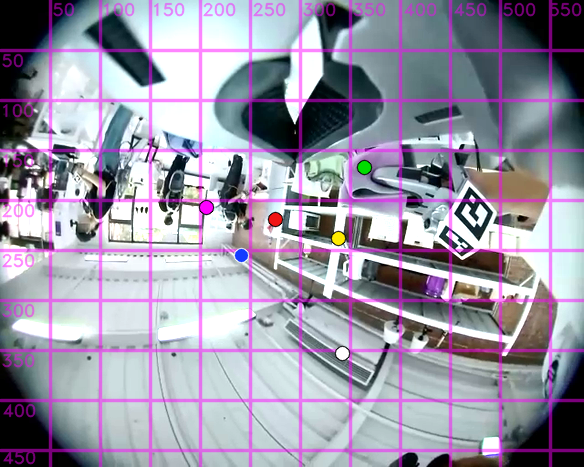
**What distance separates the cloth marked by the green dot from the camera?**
0.21 m

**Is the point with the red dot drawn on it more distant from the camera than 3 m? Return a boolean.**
false

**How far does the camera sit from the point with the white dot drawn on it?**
1.23 m

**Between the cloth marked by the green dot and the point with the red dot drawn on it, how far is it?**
2.10 m

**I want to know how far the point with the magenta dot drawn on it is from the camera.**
4.45 m

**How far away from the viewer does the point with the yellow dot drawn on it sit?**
1.42 m

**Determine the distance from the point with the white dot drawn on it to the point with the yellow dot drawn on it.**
1.36 m

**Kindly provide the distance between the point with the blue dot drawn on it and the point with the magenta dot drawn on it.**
2.24 m

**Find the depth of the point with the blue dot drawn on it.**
4.07 m

